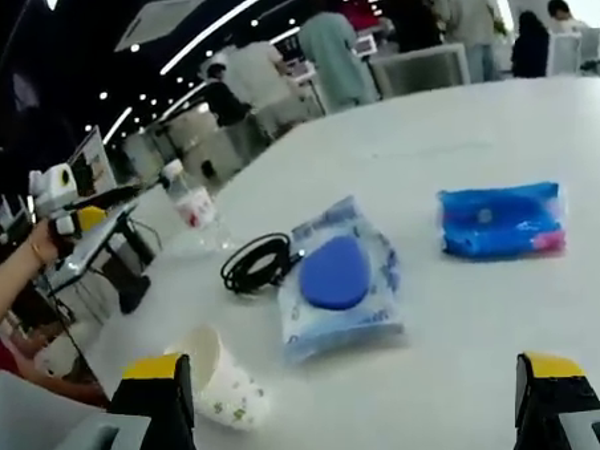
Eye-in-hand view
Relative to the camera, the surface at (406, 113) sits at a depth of 0.726 meters.
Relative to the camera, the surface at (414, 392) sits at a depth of 0.159 meters.
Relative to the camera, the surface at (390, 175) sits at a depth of 0.440 meters.
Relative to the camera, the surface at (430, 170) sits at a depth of 0.398 meters.
